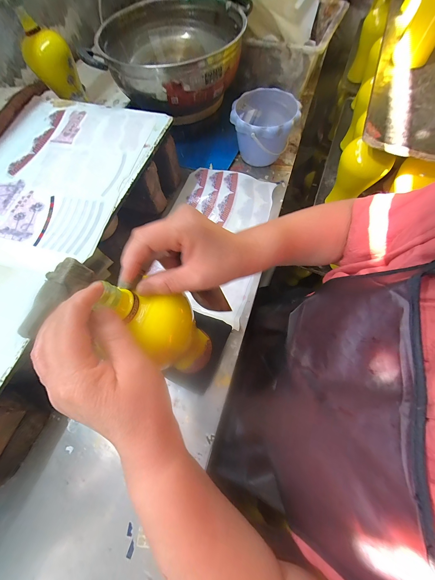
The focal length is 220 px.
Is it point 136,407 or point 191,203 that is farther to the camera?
point 191,203

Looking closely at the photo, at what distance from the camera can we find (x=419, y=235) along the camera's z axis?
20.6 cm

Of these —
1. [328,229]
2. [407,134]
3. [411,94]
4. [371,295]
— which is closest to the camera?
[371,295]

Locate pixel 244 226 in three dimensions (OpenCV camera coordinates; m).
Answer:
(0.064, -0.153, 0.522)

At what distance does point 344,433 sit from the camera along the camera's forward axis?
0.18m

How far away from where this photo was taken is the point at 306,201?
49.60 inches

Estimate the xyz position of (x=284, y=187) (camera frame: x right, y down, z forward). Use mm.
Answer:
(173, -265, 563)

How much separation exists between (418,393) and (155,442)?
0.20 m

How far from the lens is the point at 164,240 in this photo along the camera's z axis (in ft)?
0.59

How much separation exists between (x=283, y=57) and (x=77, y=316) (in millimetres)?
834

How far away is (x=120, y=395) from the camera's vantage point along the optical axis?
0.15m

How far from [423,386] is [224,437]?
0.32m

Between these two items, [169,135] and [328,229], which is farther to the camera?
[169,135]

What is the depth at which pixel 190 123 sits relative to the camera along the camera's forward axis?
0.57 meters

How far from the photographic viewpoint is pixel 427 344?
17.6 centimetres

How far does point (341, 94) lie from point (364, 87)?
0.62 meters

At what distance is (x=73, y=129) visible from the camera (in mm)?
478

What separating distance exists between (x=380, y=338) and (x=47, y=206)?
1.760ft

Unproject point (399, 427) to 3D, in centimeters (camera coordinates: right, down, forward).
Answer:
(13.1, 9.9, 15.7)

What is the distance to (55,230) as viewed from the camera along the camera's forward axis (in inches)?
14.78

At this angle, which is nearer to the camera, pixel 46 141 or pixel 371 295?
pixel 371 295

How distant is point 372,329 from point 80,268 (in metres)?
0.38

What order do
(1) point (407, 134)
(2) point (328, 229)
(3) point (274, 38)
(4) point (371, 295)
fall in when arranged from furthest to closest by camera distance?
1. (3) point (274, 38)
2. (1) point (407, 134)
3. (2) point (328, 229)
4. (4) point (371, 295)
